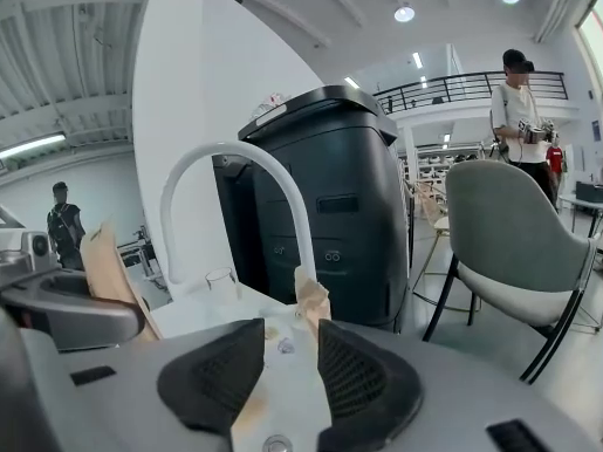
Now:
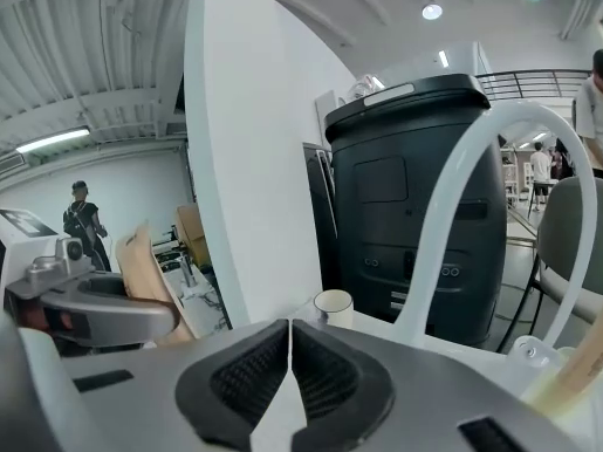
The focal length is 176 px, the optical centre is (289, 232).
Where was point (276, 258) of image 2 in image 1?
[190, 245]
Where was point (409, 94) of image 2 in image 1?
[285, 113]
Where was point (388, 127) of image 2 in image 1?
[281, 139]
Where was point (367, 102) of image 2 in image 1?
[258, 122]
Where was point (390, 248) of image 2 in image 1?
[291, 239]
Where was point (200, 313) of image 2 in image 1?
[153, 293]
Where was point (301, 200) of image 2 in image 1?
[211, 203]
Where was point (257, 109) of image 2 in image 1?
[173, 140]
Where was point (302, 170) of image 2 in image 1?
[212, 180]
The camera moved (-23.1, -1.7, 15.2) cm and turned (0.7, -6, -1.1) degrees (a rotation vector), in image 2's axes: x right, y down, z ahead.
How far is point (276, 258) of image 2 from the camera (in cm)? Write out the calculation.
In image 1: (190, 245)
Lens distortion: too large to triangulate
Estimated depth: about 39.8 cm
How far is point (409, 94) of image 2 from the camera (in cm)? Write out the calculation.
In image 1: (285, 113)
Lens distortion: too large to triangulate
Estimated depth: about 29.6 cm
